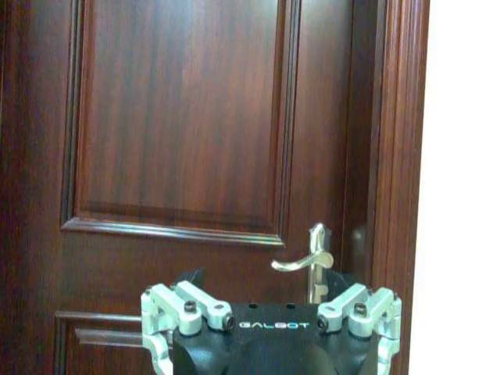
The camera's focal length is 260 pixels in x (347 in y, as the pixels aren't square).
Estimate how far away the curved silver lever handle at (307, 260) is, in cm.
52.0
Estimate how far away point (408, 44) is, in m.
0.41
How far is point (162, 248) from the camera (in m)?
0.49
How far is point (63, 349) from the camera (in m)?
0.50
